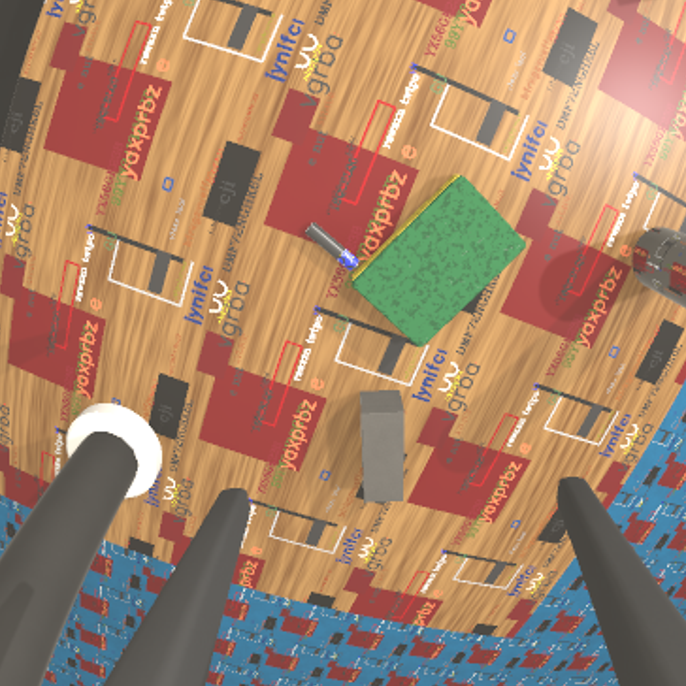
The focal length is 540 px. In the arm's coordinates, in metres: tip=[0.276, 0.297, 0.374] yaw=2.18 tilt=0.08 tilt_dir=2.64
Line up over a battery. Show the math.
Battery: pixel (332, 245)
Spot straight below the gripper: (363, 239)
Offset right in the image: about -0.023 m
Offset up in the image: about -0.001 m
Image right, in the arm's axes = (cos(yaw), sin(yaw)) = (cos(2.18), sin(2.18)) = (-0.572, 0.820)
Image up, in the arm's axes = (-sin(yaw), cos(yaw)) = (-0.820, -0.572)
Move = offset right * image right + offset up * image up = -0.023 * (-0.572, 0.820) + (-0.001) * (-0.820, -0.572) = (0.014, -0.018) m
Goal = tip + move = (0.276, 0.297) + (0.014, -0.018) = (0.290, 0.279) m
Distance to move = sqrt(0.014^2 + (-0.018)^2) = 0.023 m
Lined up already (within 0.02 m)? 0.023 >= 0.02, so no
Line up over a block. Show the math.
Block: pixel (381, 445)
Spot straight below the gripper: (363, 239)
Offset right in the image: about 0.005 m
Offset up in the image: about -0.152 m
Image right, in the arm's axes = (cos(yaw), sin(yaw)) = (cos(2.18), sin(2.18)) = (-0.572, 0.820)
Image up, in the arm's axes = (-sin(yaw), cos(yaw)) = (-0.820, -0.572)
Move = offset right * image right + offset up * image up = 0.005 * (-0.572, 0.820) + (-0.152) * (-0.820, -0.572) = (0.122, 0.091) m
Goal = tip + move = (0.276, 0.297) + (0.122, 0.091) = (0.398, 0.388) m
Distance to move = sqrt(0.122^2 + 0.091^2) = 0.152 m
Lined up already (within 0.02 m)? 0.152 >= 0.02, so no
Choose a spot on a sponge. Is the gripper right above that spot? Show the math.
Sponge: pixel (438, 261)
Spot straight below the gripper: (363, 239)
Offset right in the image: about 0.052 m
Offset up in the image: about -0.013 m
Image right, in the arm's axes = (cos(yaw), sin(yaw)) = (cos(2.18), sin(2.18)) = (-0.572, 0.820)
Image up, in the arm's axes = (-sin(yaw), cos(yaw)) = (-0.820, -0.572)
Move = offset right * image right + offset up * image up = 0.052 * (-0.572, 0.820) + (-0.013) * (-0.820, -0.572) = (-0.019, 0.050) m
Goal = tip + move = (0.276, 0.297) + (-0.019, 0.050) = (0.257, 0.347) m
Distance to move = sqrt((-0.019)^2 + 0.050^2) = 0.053 m
Lined up (within 0.02 m)? 0.053 >= 0.02, so no
